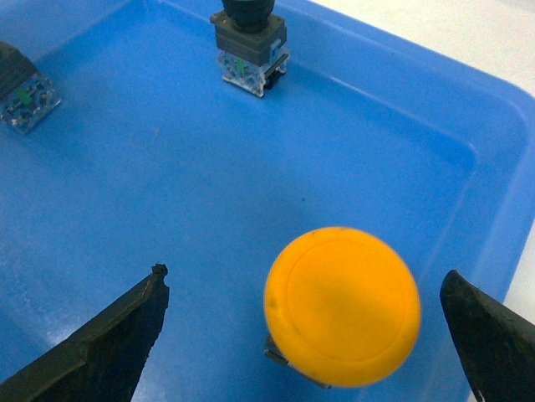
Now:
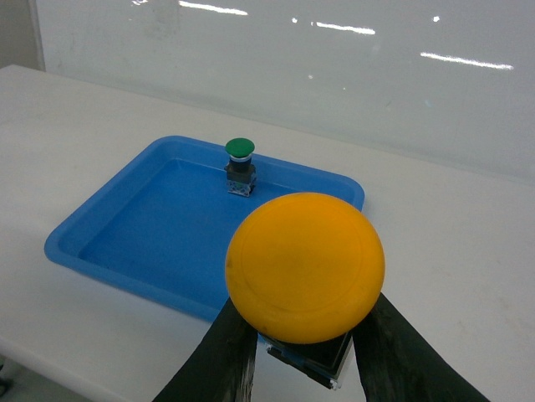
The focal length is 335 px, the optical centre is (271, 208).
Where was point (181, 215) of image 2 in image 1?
[112, 116]
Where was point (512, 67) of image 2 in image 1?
out of view
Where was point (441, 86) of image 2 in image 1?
out of view
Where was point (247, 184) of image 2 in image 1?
[260, 67]
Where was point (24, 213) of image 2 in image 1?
out of view
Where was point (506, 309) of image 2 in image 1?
out of view
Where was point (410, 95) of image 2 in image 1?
out of view
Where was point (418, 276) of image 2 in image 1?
out of view
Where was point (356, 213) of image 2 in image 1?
moved
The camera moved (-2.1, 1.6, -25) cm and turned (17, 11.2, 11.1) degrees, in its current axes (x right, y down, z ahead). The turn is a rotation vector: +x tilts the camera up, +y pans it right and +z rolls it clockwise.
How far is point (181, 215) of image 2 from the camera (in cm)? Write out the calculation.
Match in image 1: (112, 116)
Lens distortion: small
Corrected for the turn = (112, 116) rotated by (-17, -11.2, -11.1) degrees = (21, 254)
Shift in x = 21 - 181 = -160 px
Pixels from centre = 21 - 271 = -250 px
Depth = (focal length * move right - pixels from centre * move ahead) / shift = (335 * (-2.1) - (-250) * (-25)) / (-160) = (-703.5 - 6250) / (-160) = -6953.5 / (-160) = 43.5 cm
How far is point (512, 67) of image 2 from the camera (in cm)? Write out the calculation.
Match in image 1: out of view, so can't triangulate
Estimated depth: about 47.7 cm
